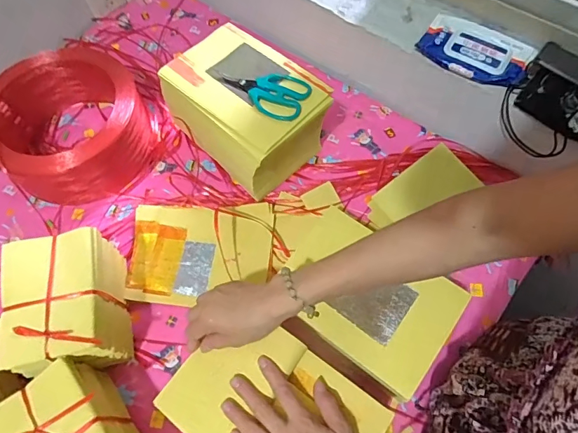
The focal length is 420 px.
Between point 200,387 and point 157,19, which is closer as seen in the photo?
point 200,387

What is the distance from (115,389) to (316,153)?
0.494 metres

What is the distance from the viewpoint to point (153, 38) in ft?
2.963

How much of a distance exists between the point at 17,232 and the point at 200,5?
619 mm

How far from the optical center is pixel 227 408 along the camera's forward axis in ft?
1.585

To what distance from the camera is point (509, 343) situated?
0.456 metres

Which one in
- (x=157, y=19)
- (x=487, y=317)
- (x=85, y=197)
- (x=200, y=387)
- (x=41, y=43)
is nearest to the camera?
(x=200, y=387)

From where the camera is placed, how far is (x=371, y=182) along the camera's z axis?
0.734 meters

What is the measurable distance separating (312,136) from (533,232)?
0.459m

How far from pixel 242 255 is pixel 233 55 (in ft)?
1.064

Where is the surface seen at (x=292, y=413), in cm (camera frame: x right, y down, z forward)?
(0.4, 21.1, 46.2)

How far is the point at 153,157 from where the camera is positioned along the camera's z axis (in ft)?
2.506

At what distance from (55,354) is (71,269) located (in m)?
0.105

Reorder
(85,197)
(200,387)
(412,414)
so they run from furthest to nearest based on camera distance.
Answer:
(85,197)
(412,414)
(200,387)

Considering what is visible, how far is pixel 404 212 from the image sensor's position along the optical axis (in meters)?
0.681

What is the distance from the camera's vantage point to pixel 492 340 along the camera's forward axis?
0.510m

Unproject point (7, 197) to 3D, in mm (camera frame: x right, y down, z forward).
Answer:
(-509, -34, 747)

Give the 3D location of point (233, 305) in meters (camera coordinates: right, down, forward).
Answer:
(-0.061, 0.098, 0.469)

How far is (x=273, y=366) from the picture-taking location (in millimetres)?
488

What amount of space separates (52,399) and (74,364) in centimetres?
4.7

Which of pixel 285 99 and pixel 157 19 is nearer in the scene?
pixel 285 99

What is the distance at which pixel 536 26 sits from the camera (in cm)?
62.0
